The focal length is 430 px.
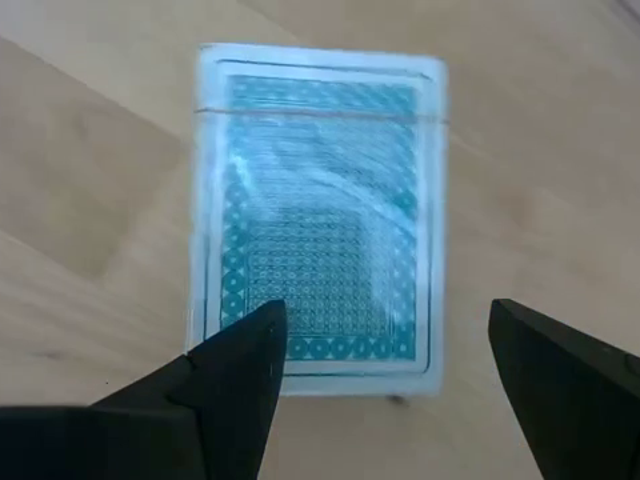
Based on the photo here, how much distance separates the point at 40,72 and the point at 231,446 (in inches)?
4.74

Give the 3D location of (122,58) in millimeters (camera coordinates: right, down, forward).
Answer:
(-59, -54, 131)

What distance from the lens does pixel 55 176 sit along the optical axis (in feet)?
0.42

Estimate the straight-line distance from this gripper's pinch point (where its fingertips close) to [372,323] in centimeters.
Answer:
1.0

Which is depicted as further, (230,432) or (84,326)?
(84,326)

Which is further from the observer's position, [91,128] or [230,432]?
[91,128]

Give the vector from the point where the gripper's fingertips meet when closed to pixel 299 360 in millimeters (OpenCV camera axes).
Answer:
(-22, 13, 6)

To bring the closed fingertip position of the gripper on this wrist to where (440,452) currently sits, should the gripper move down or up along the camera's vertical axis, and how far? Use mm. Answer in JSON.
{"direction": "down", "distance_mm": 49}

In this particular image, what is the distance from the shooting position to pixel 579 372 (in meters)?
0.07

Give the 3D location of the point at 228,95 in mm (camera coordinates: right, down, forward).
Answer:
(-25, -40, 120)

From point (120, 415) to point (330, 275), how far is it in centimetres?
7.7

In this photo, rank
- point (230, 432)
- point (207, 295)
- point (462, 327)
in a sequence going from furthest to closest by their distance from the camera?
1. point (462, 327)
2. point (207, 295)
3. point (230, 432)

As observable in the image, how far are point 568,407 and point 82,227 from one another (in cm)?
12.9

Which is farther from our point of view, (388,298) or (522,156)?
(522,156)

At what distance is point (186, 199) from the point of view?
0.13m

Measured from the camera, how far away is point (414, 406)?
134 millimetres

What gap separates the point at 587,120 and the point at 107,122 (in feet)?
0.52

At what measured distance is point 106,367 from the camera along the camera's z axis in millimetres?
126

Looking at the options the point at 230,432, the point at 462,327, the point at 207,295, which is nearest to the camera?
the point at 230,432

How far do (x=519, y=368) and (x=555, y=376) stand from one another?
1.3 cm

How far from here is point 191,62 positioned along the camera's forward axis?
0.13m

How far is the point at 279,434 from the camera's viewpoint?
0.425 ft

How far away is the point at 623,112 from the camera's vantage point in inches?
5.80

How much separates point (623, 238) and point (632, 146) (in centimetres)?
3.4

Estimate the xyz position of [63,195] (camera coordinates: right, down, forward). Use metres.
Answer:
(-0.073, -0.013, 0.127)

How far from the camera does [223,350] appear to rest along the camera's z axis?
0.08 meters

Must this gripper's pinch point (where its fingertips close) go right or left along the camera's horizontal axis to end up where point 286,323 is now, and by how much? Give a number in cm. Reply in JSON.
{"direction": "left", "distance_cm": 2.5}
